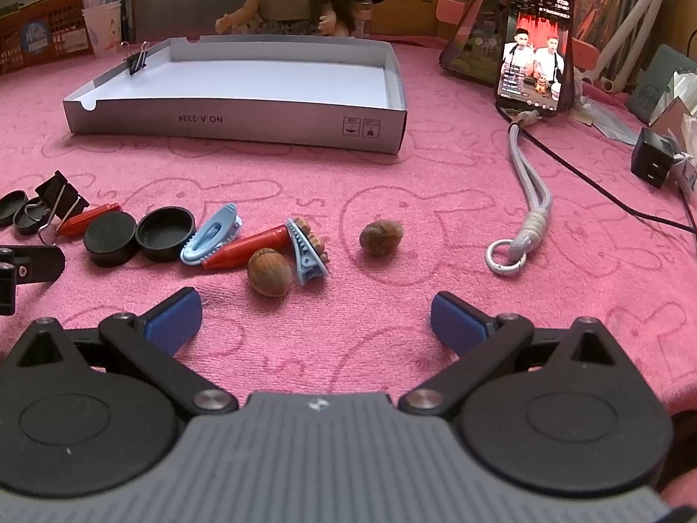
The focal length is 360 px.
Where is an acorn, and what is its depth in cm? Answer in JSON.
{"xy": [270, 271], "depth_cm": 15.7}
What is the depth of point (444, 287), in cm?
17.0
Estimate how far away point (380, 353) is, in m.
0.14
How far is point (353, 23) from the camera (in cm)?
50.8
